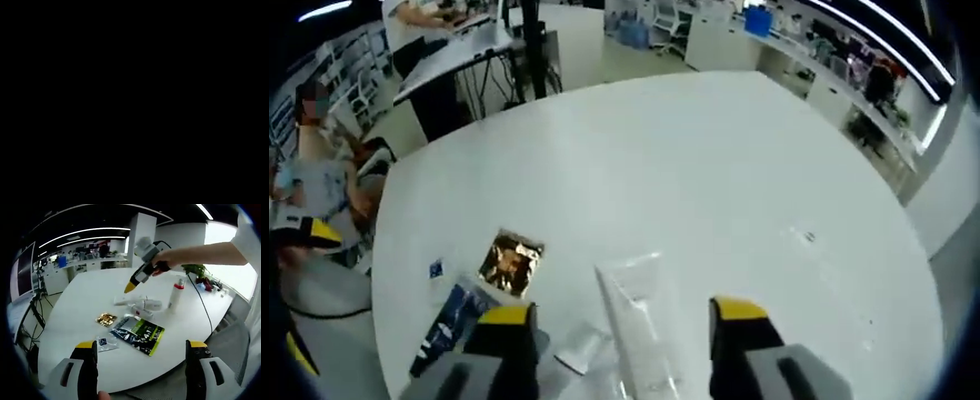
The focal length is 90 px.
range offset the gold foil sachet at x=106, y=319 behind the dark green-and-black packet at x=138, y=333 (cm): 4.2
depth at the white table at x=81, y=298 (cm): 40.5
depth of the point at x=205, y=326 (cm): 31.3
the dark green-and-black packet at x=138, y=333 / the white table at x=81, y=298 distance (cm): 37.3
